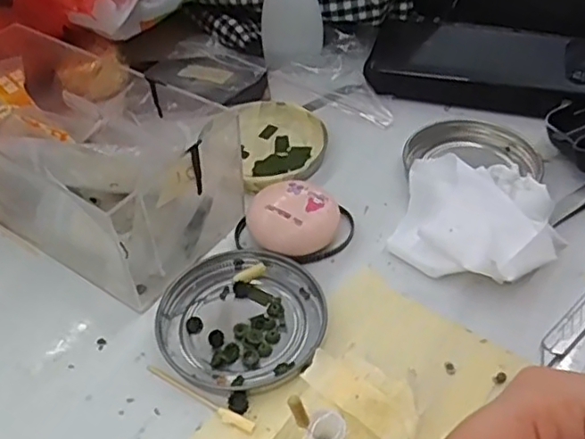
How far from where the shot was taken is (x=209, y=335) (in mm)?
293

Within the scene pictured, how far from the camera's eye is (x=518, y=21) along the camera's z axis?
1.632ft

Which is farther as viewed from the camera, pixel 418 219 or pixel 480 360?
pixel 418 219

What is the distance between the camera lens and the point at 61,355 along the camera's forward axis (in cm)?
29.4

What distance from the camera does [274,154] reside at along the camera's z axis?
395 millimetres

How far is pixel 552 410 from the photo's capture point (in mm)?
172

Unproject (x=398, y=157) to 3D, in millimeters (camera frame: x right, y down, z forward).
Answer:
(64, -38, 379)

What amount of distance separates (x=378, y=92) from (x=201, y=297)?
20.1 cm

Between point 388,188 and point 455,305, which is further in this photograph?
point 388,188

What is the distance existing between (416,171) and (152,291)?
0.538ft

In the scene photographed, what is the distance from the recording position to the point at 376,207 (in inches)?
14.10

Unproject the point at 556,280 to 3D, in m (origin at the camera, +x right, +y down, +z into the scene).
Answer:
(0.134, 0.031, 0.315)

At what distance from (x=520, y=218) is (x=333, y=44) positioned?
229mm

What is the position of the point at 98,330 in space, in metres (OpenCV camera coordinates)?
(-0.094, 0.054, 0.303)

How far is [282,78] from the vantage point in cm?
44.6

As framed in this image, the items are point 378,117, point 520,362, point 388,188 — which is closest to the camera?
point 520,362

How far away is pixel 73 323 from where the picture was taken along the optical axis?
30.6 cm

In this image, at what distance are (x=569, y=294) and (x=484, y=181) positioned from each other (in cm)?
7.1

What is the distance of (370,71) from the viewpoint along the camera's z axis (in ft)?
1.402

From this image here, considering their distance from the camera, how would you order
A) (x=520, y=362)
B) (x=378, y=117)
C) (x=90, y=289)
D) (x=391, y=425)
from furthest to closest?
(x=378, y=117) > (x=90, y=289) > (x=520, y=362) > (x=391, y=425)

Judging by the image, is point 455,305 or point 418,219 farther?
point 418,219

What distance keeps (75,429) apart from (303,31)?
305 millimetres

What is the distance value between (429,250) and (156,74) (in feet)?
0.823
